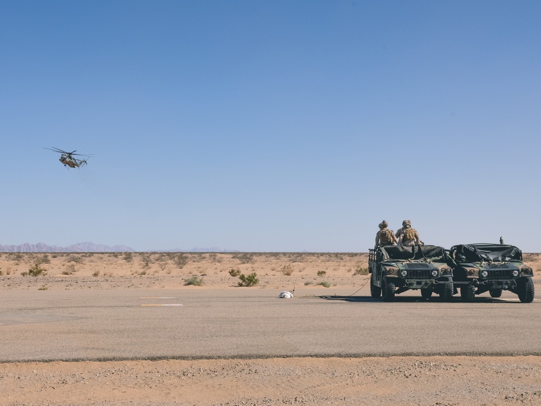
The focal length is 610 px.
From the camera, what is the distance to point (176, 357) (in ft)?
32.7

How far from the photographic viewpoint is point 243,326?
13.5 metres

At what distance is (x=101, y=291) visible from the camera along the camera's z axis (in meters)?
25.3

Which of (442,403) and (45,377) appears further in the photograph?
(45,377)

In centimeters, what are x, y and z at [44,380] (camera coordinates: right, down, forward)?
(-320, 251, 863)

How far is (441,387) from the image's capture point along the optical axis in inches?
321

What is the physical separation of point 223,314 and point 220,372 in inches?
274

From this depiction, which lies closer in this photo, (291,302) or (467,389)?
(467,389)

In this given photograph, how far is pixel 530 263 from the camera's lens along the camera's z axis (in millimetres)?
65707

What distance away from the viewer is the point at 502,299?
21.5 m

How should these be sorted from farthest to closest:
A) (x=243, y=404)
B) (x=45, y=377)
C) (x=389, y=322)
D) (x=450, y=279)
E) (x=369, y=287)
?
(x=369, y=287) > (x=450, y=279) > (x=389, y=322) > (x=45, y=377) > (x=243, y=404)

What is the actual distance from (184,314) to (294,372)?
7342 millimetres

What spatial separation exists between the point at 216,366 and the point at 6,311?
31.0 feet

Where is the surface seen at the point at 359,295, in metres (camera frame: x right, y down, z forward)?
(3.47, 3.59, 23.65)

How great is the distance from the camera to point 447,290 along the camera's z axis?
63.2 feet

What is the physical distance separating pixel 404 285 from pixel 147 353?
10.5 meters

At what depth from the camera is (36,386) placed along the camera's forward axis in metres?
8.27

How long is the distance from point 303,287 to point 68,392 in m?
22.5

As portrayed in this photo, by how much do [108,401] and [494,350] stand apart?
6.54 metres

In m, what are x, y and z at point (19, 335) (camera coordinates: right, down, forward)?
(-5.02, 2.66, 12.21)

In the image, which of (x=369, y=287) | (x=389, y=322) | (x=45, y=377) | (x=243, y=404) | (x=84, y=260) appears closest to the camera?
(x=243, y=404)

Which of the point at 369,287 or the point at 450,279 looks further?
the point at 369,287

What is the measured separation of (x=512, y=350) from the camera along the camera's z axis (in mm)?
10501
